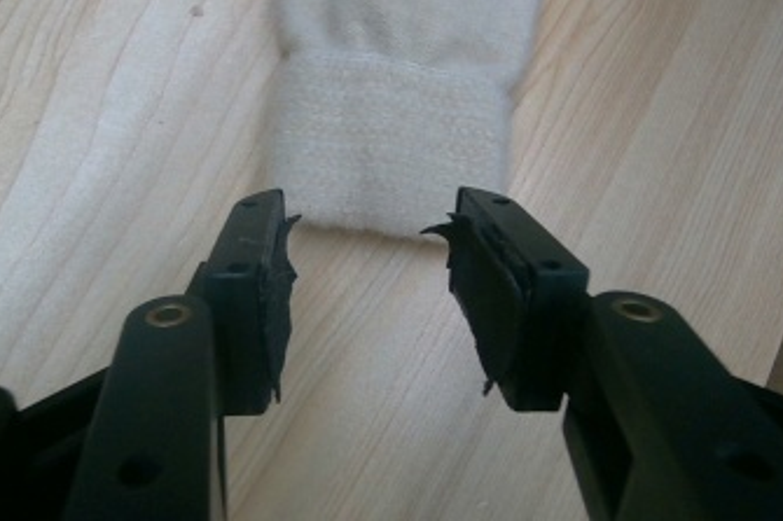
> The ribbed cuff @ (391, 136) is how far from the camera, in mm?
Around 169 mm.
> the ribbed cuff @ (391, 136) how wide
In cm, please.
roughly 8.1 cm
